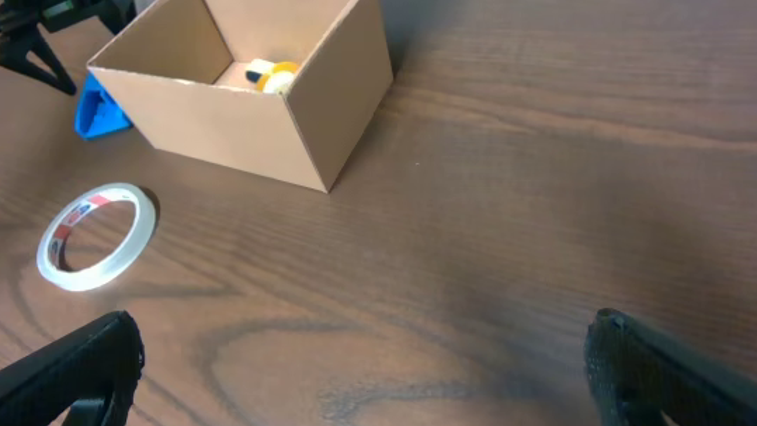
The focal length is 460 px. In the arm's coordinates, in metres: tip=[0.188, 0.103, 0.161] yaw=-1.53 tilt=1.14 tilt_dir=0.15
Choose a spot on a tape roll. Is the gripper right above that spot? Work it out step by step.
Tape roll: at (84, 280)
Going straight down, the gripper lands: below the image
Offset right in the image ≈ -0.251 m
Offset up in the image ≈ 0.125 m
Image right, in the arm's axes = (cos(yaw), sin(yaw)) = (cos(-1.53), sin(-1.53)) = (0.041, -0.999)
Image up, in the arm's axes = (-sin(yaw), cos(yaw)) = (0.999, 0.041)
Move = offset right × image right + offset up × image up = -0.251 × (0.041, -0.999) + 0.125 × (0.999, 0.041) = (0.115, 0.256) m
Target = tip + move = (0.188, 0.103) + (0.115, 0.256) = (0.303, 0.359) m
Length of the move = √(0.115² + 0.256²) = 0.281 m
Lined up (within 0.02 m)? 0.281 ≥ 0.02, so no
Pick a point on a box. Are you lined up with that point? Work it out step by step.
Box: at (274, 0)
Going straight down, the gripper lands: below the image
Offset right in the image ≈ -0.100 m
Offset up in the image ≈ 0.342 m
Image right, in the arm's axes = (cos(yaw), sin(yaw)) = (cos(-1.53), sin(-1.53)) = (0.041, -0.999)
Image up, in the arm's axes = (-sin(yaw), cos(yaw)) = (0.999, 0.041)
Move = offset right × image right + offset up × image up = -0.100 × (0.041, -0.999) + 0.342 × (0.999, 0.041) = (0.338, 0.114) m
Target = tip + move = (0.188, 0.103) + (0.338, 0.114) = (0.526, 0.217) m
Length of the move = √(0.338² + 0.114²) = 0.357 m
Lined up (within 0.02 m)? 0.357 ≥ 0.02, so no
